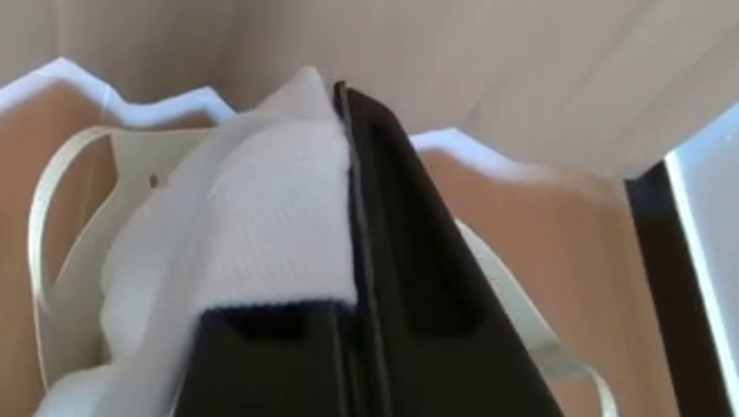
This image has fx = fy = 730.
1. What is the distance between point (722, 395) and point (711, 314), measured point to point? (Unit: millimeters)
104 millimeters
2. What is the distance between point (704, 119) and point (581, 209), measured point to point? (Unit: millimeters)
224 millimeters
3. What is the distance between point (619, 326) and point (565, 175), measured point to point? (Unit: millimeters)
241 millimeters
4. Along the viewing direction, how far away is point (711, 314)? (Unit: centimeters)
106 centimeters
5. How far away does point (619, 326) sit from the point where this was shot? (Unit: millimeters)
1112 millimeters
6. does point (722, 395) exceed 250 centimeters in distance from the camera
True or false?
false
